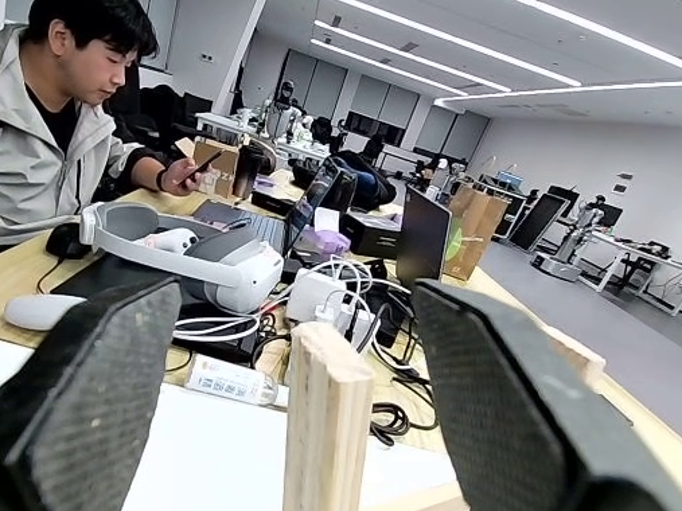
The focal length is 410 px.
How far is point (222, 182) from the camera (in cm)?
127.7
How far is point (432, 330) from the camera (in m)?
0.09
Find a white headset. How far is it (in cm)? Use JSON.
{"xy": [233, 268], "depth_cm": 52.9}
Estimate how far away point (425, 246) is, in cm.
85.2
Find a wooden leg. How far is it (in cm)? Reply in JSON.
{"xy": [331, 382], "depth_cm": 11.1}
